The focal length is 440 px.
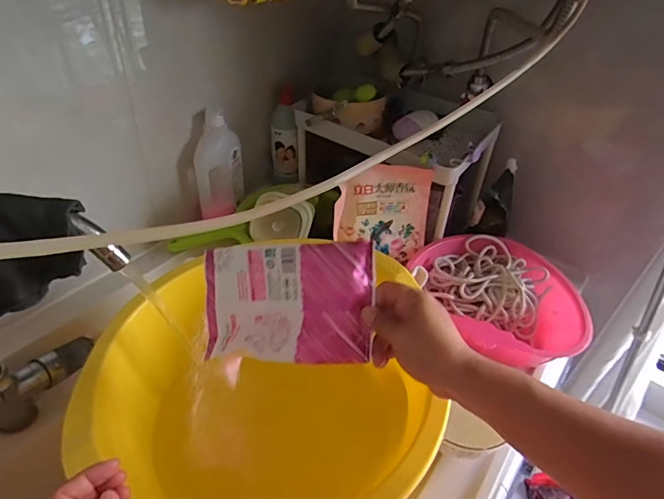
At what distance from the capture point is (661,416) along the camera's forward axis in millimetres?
1795

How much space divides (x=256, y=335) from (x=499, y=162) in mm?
617

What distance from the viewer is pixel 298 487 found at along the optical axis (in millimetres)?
518

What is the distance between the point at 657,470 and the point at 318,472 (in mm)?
355

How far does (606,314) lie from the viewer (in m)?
1.256

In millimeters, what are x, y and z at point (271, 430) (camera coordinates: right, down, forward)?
(-74, 221, 539)

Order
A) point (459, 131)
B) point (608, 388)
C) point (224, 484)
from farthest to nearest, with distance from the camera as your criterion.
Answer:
point (608, 388)
point (459, 131)
point (224, 484)

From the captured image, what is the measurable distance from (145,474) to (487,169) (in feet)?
2.432

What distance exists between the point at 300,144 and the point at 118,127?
34.4 centimetres

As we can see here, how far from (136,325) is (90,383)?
0.349 ft

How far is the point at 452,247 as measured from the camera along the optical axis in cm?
79.2

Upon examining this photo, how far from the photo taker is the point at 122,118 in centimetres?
64.3

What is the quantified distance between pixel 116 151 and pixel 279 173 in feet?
1.111

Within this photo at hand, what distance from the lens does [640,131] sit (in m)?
1.112

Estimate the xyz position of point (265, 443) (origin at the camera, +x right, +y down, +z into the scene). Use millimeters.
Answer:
(-80, 233, 533)

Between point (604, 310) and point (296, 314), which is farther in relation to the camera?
point (604, 310)

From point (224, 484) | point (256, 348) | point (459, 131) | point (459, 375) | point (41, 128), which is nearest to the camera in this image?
point (459, 375)

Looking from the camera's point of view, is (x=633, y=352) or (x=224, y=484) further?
(x=633, y=352)

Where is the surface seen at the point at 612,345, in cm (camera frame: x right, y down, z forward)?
(83.2, 28.4, 130.5)

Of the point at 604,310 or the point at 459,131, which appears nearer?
the point at 459,131

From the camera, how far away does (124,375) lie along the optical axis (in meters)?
0.504

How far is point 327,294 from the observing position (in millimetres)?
419

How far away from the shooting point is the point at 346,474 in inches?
20.88
